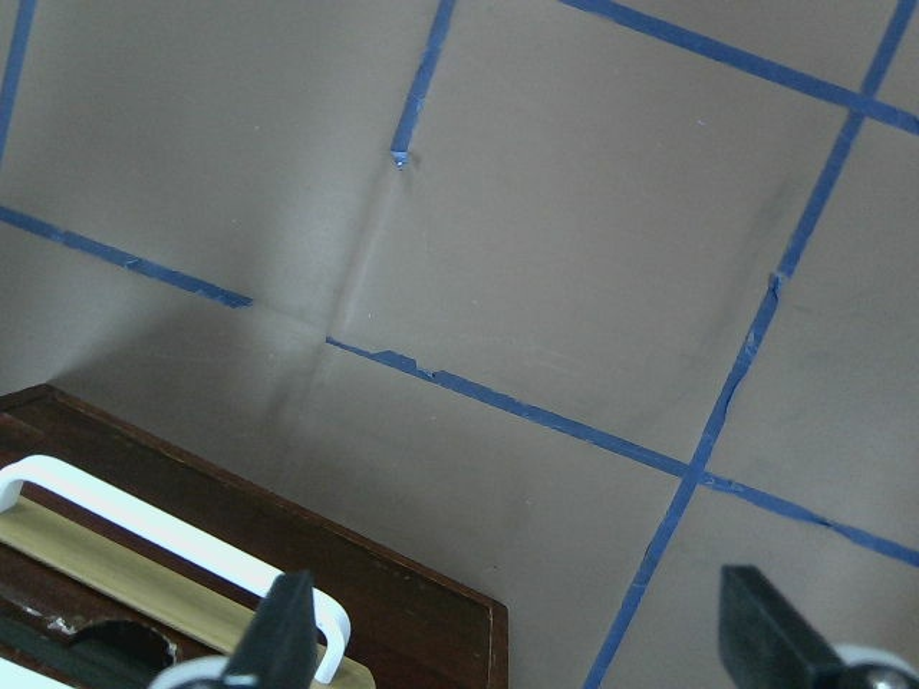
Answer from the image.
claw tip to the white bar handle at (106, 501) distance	0.203 meters
